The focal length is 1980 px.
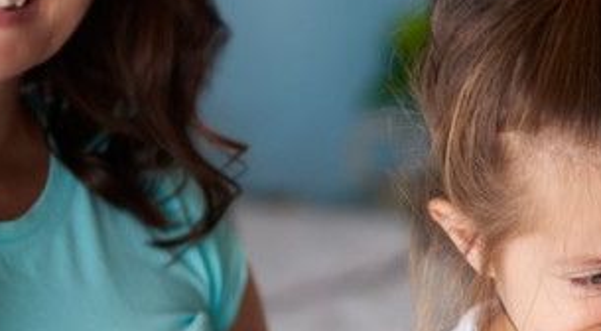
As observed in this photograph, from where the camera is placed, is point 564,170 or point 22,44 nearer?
point 564,170

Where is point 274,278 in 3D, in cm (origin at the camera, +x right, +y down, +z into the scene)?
(-4, 20, 349)

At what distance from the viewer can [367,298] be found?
3.34 m

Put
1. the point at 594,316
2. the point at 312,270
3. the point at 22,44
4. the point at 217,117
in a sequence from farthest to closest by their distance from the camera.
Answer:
the point at 217,117, the point at 312,270, the point at 22,44, the point at 594,316

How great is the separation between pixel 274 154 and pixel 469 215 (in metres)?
3.70

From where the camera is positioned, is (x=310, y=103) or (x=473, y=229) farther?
(x=310, y=103)

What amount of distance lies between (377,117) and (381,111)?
0.27ft

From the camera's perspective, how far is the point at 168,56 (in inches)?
67.3

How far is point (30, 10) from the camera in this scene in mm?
1482

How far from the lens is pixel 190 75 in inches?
68.2

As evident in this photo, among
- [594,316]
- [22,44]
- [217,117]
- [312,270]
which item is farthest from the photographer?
[217,117]

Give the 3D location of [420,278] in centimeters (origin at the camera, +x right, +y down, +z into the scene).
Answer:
(8, 8, 140)

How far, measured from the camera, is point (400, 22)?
480cm

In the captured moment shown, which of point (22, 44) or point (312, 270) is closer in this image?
point (22, 44)

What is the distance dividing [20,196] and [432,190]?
1.35 ft

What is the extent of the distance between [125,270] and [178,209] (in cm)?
11

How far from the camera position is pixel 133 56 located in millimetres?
1707

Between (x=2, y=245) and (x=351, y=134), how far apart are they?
3.49m

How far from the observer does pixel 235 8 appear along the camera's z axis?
16.0 ft

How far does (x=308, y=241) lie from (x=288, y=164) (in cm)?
119

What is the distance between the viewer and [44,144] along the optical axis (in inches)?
66.3

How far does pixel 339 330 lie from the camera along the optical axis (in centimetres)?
311

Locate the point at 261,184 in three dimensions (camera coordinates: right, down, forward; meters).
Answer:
(-0.10, 0.05, 5.03)
